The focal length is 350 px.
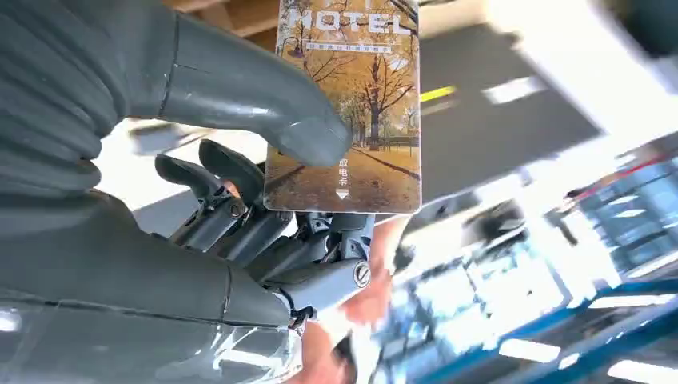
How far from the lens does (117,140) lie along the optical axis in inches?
18.88

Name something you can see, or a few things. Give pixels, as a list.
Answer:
- card (351, 112)
